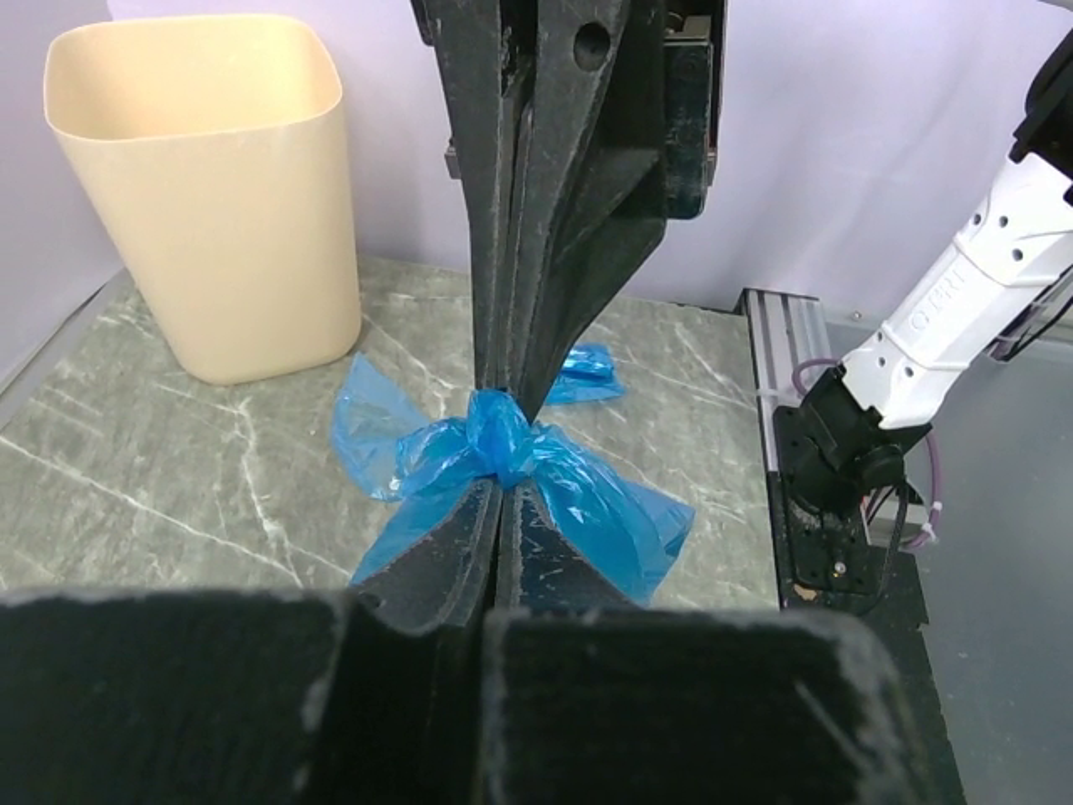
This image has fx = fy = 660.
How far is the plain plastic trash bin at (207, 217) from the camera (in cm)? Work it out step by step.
Real size ≈ 18.5 cm
Edge pixels: (96, 209), (349, 188)
Apparent size = sqrt((349 - 96)^2 + (209 - 188)^2) = 254 px
Distance from the camera = focal length * real size / apparent size = 660 * 18.5 / 254 = 48.1 cm
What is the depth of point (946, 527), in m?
0.610
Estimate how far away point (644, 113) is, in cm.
15.6
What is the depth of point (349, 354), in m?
0.686
